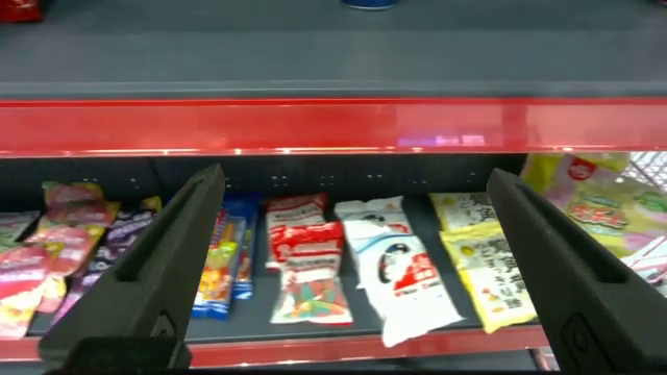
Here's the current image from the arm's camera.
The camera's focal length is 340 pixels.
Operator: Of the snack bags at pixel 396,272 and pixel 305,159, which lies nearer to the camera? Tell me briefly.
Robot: The snack bags at pixel 396,272, by the look of it.
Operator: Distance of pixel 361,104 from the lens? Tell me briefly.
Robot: Maybe 23.0cm.
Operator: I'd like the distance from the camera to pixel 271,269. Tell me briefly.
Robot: Pixel 271,269 sits about 56.9cm away.
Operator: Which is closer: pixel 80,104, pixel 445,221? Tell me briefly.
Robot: Pixel 80,104 is in front.
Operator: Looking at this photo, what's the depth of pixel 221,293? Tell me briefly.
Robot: It's roughly 51.3cm from the lens.
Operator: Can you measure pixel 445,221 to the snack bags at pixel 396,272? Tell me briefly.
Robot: Looks like 16.6cm.
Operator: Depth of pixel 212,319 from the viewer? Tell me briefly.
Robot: Depth: 51.8cm.
